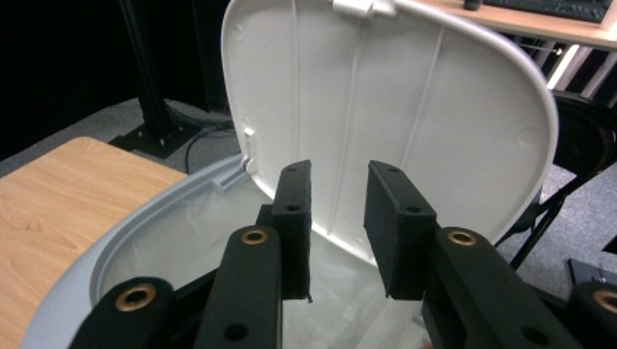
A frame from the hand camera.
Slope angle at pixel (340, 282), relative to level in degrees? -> 79
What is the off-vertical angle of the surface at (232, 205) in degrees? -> 0
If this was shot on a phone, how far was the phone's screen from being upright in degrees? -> 40
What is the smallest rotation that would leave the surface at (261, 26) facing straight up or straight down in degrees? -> 85
